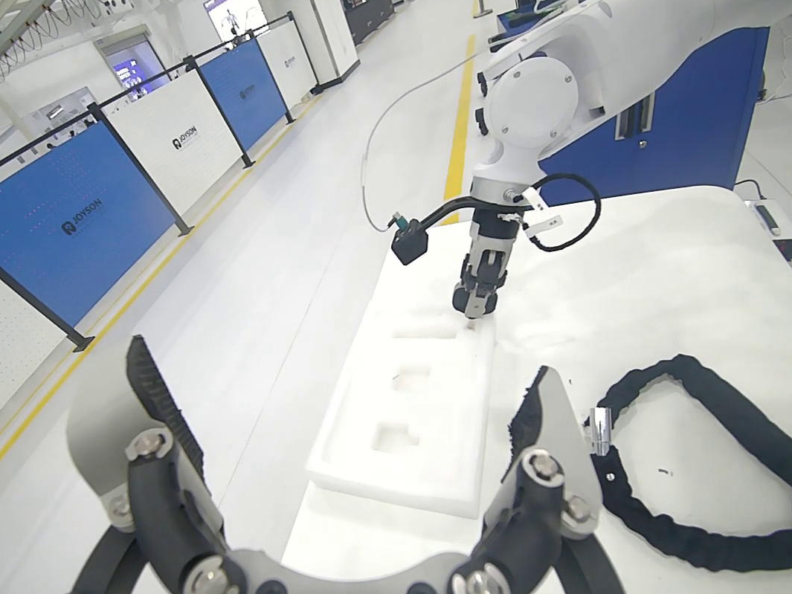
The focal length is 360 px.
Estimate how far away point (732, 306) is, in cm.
41.2
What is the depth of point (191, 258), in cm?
294.3
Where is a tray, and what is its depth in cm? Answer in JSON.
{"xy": [445, 462], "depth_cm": 38.1}
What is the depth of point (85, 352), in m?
2.499
